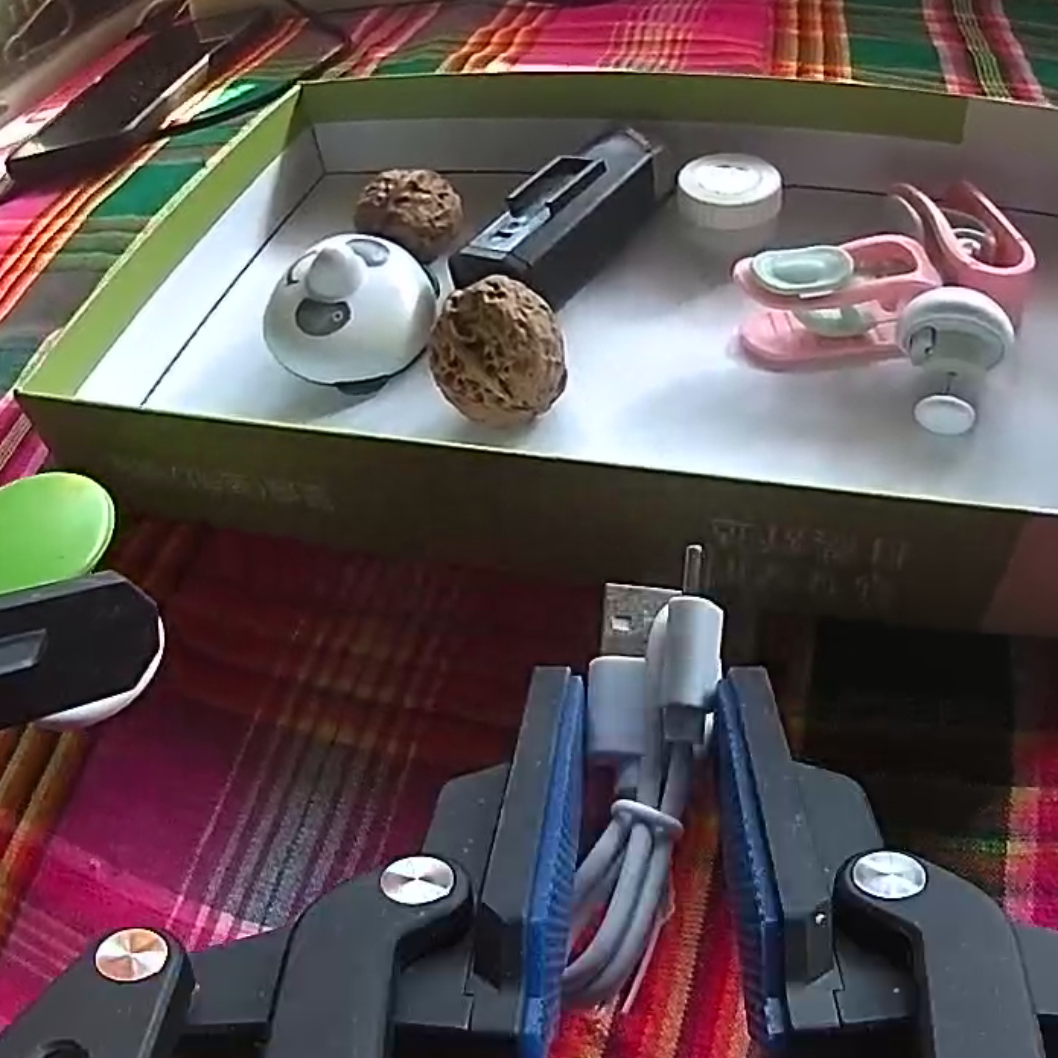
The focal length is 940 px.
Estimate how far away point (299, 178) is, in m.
0.28
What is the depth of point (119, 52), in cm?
45.6
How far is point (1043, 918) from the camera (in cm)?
12.5
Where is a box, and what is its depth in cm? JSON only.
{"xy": [842, 544], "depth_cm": 14.9}
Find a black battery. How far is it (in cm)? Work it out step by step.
Location: (580, 207)
Endpoints: (523, 181), (605, 263)
Size in pixels = sqrt((605 - 523)^2 + (263 - 181)^2) = 116 px
Physical size: about 3.0 cm
Distance from the camera = focal length * physical size / size in pixels = 940 * 3.0 / 116 = 24.3 cm
